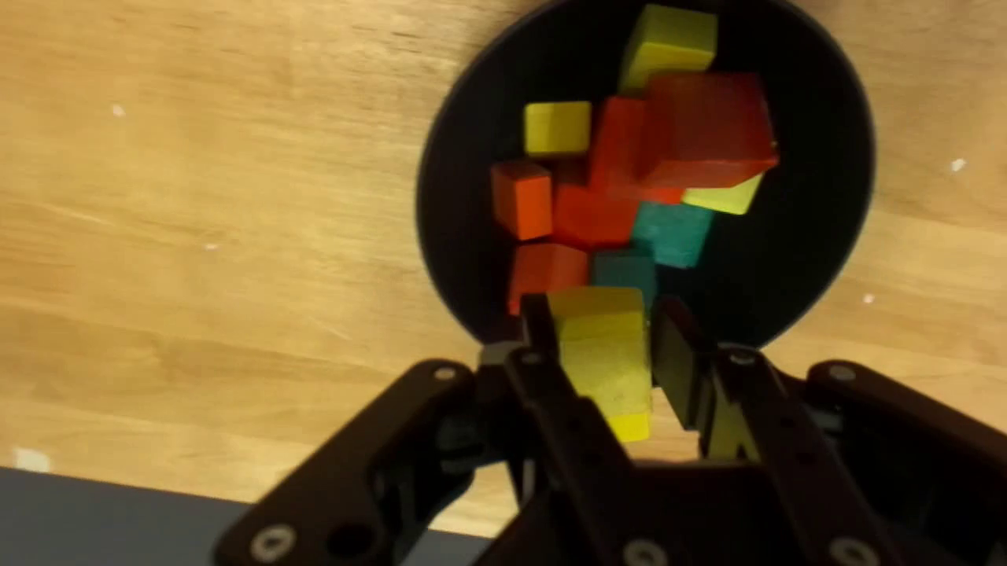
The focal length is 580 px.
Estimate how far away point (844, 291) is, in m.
0.31
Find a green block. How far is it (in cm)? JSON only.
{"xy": [673, 233], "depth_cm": 25.8}
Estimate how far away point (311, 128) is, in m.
0.27
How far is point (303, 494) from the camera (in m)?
0.09
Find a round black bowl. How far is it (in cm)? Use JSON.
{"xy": [817, 203], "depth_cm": 23.5}
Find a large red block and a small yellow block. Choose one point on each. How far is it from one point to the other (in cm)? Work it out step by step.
Large red block: pixel (705, 125), depth ~ 20.5 cm
Small yellow block: pixel (556, 127), depth ~ 23.6 cm
Gap across the image ~ 5.1 cm
Depth gap = 23.6 - 20.5 = 3.1 cm
Total distance = sqrt(gap across the image**2 + depth gap**2) = sqrt(5.1**2 + 3.1**2) = 6.0 cm
